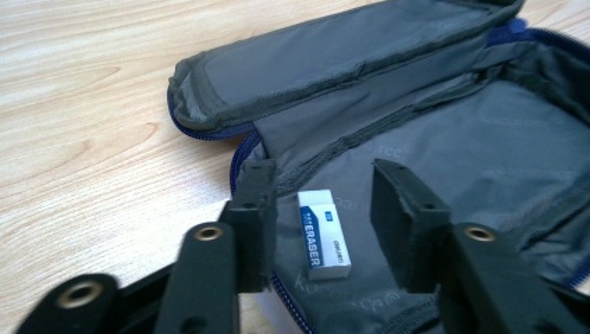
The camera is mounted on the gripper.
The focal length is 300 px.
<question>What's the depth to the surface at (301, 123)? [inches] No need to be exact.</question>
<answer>Approximately 6 in.</answer>
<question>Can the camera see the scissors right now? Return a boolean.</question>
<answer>false</answer>
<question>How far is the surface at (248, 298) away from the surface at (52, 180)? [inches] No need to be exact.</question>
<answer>Roughly 5 in.</answer>
